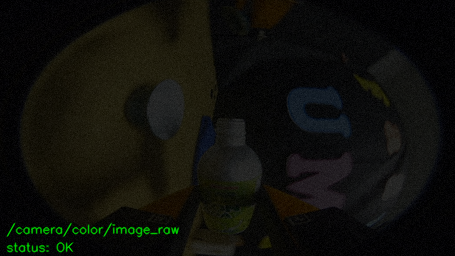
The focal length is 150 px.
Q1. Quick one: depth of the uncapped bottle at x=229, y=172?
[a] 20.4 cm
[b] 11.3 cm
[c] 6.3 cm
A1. [b] 11.3 cm

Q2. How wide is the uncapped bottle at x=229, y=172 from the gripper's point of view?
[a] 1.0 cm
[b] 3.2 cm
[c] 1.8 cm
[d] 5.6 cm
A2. [d] 5.6 cm

